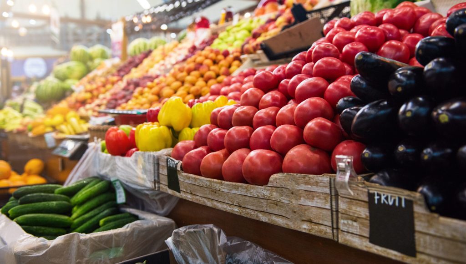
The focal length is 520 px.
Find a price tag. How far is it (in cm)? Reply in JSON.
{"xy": [392, 222], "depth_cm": 68.5}
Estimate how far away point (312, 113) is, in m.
0.877
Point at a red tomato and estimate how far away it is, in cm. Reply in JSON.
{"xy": [306, 161], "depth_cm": 82.9}
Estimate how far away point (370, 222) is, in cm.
70.6
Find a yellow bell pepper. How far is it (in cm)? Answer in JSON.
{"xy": [152, 137], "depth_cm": 130.6}
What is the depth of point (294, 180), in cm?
81.1
